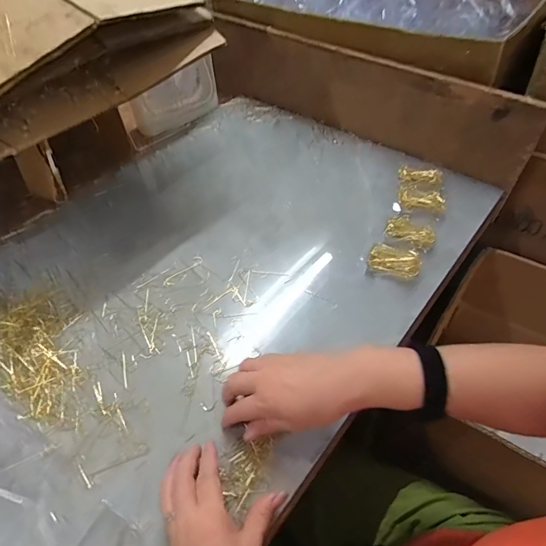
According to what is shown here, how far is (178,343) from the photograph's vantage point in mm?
488

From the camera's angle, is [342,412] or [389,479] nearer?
[342,412]

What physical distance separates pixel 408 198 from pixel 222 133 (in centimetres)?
41.3

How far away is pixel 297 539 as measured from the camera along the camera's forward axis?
0.543 metres

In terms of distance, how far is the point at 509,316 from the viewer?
728 millimetres

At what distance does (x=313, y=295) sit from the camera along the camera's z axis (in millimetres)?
529

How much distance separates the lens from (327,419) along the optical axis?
1.162ft

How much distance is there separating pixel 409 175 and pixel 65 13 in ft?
1.784

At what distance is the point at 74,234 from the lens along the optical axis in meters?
0.640

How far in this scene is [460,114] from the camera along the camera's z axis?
2.196 ft

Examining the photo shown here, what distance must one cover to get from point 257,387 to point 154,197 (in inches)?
17.94

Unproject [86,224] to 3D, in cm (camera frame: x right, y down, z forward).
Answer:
(-30.9, -8.0, 65.6)

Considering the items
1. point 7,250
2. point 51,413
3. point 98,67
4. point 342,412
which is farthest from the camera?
point 7,250

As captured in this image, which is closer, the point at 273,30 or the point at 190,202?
the point at 190,202

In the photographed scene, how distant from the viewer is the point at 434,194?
64.2cm

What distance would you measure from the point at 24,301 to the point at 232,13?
70.7 cm

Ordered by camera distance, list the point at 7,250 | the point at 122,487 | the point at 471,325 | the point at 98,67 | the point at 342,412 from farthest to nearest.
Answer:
1. the point at 471,325
2. the point at 7,250
3. the point at 98,67
4. the point at 122,487
5. the point at 342,412

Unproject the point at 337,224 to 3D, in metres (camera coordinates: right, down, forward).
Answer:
(0.099, -0.073, 0.603)

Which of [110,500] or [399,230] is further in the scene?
[399,230]

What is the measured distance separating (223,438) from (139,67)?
499 mm

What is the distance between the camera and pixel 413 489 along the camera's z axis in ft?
1.694

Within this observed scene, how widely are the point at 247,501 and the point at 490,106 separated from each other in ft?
2.146

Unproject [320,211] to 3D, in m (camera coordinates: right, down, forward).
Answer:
(0.078, -0.099, 0.643)
